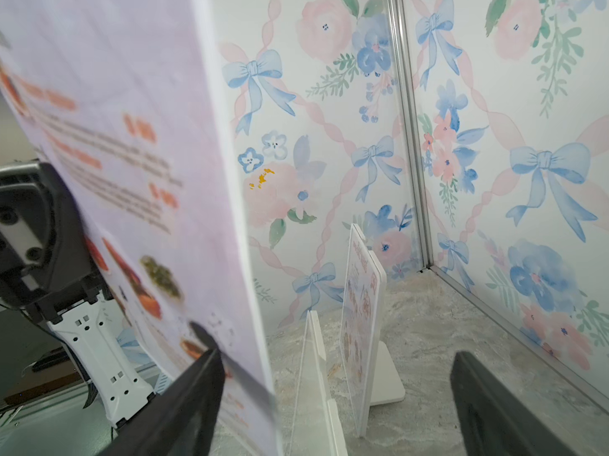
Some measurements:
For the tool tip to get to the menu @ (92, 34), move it 49 millimeters left, 91 millimeters up and 1 millimeter back.
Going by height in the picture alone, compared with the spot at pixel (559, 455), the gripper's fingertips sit higher.
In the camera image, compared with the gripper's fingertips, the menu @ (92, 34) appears higher.
